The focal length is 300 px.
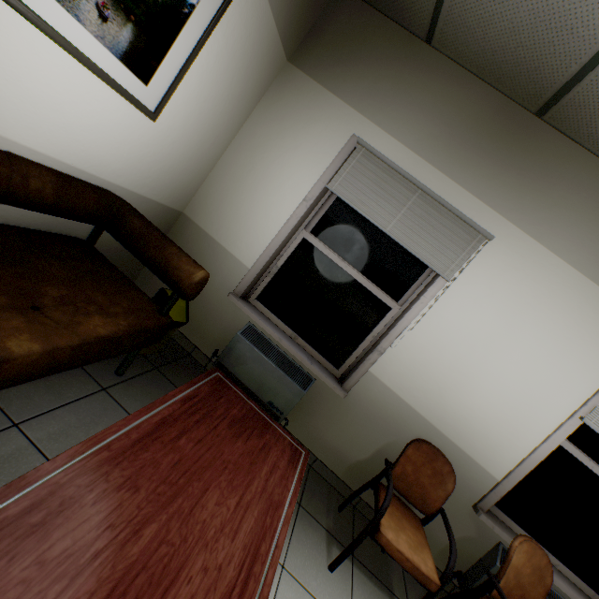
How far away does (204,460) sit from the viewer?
1.26 metres

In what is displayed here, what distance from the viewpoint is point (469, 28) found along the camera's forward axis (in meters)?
2.01

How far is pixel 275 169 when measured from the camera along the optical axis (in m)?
2.64

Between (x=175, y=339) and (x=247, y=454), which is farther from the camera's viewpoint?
(x=175, y=339)

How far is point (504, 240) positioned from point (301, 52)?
229 centimetres

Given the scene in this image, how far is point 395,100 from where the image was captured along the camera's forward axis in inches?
95.7

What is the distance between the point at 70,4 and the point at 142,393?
6.79 ft

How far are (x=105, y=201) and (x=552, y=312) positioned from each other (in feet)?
10.7

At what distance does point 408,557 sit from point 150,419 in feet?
5.66

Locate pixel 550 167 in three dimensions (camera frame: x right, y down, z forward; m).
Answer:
(1.88, -0.99, 2.24)

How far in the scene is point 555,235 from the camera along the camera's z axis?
2254 millimetres

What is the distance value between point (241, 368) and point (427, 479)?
67.0 inches

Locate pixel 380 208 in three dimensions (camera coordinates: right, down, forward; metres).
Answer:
(0.66, -0.75, 2.45)

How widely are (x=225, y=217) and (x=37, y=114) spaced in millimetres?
1434

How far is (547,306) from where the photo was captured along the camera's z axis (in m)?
2.29

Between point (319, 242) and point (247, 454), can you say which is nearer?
point (247, 454)

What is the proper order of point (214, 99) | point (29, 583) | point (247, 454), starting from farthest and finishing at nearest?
point (214, 99) > point (247, 454) > point (29, 583)

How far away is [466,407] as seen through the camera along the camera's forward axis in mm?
2424

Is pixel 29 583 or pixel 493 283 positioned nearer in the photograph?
pixel 29 583

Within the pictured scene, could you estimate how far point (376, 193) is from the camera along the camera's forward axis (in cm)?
245

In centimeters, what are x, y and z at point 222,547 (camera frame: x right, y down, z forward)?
(-26, 84, 102)

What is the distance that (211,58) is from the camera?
1981mm

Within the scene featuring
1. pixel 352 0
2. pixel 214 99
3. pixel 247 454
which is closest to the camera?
pixel 247 454
